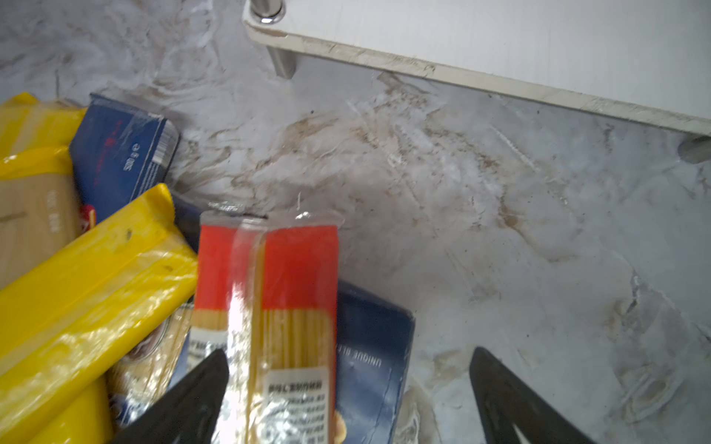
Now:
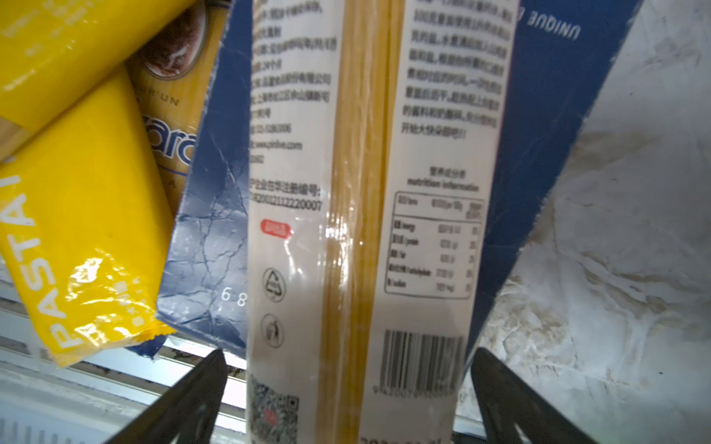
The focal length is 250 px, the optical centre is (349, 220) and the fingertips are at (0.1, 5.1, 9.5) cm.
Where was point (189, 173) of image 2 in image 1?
out of view
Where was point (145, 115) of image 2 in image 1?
[112, 392]
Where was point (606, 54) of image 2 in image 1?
[398, 373]
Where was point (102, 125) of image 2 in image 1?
[75, 422]
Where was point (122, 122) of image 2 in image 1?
[90, 417]
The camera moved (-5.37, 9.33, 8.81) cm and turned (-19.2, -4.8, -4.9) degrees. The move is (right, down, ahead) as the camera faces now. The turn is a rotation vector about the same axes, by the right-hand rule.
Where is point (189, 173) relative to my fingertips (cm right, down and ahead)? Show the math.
Same point in image 1: out of view, so can't triangulate
Depth ≈ 10.4 cm
Right of the camera ≈ -6.7 cm
Down from the camera ≈ -1.8 cm
Offset = (right, down, depth) - fingertips = (-6.7, -1.8, 10.4) - (0.1, 5.1, 9.5) = (-6.8, -6.9, 0.9) cm
Between the fingers? no
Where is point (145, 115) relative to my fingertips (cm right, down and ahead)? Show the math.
Same point in image 1: (112, 392)
Lens distortion: small, but non-square pixels can throw off triangulation
Depth ≈ 14.4 cm
Right of the camera ≈ -11.8 cm
Down from the camera ≈ -5.7 cm
Offset = (right, down, depth) - fingertips = (-11.8, -5.7, 14.4) - (0.1, 5.1, 9.5) = (-11.9, -10.8, 4.9) cm
Between the fingers? no
